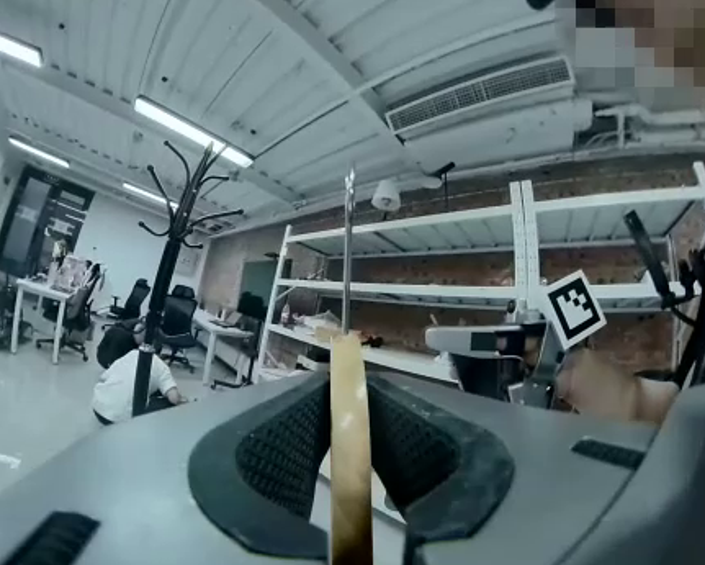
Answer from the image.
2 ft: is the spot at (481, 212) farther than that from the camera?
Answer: Yep.
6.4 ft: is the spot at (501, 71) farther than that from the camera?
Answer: Nope.
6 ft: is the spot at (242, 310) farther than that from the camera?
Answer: Yep.
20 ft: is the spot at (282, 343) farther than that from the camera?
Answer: Nope.
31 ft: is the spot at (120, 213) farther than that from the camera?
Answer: Nope.
